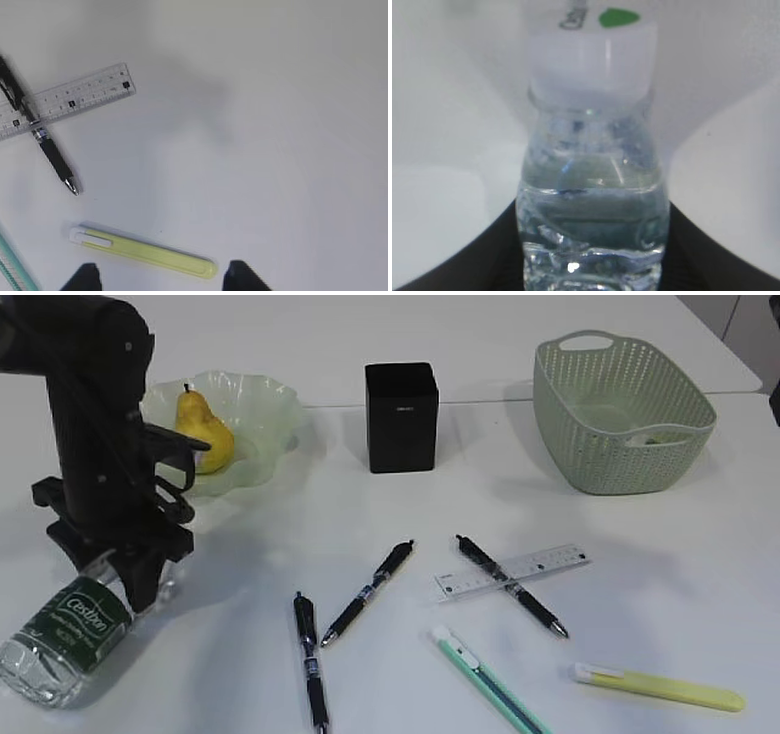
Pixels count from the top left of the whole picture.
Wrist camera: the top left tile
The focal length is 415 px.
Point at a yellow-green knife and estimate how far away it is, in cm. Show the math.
Position in the image: (143, 251)
Edges: (69, 231), (216, 271)
Span in pixels = sqrt((216 - 69)^2 + (271 - 231)^2) = 152 px
Actual span: about 12.9 cm
Distance from the camera = focal length * actual span / span in pixels = 415 * 12.9 / 152 = 35.2 cm
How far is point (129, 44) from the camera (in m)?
0.36
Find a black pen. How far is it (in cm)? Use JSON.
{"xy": [33, 120], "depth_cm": 36.0}
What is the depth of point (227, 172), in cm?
35.7
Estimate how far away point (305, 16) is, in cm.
35.2
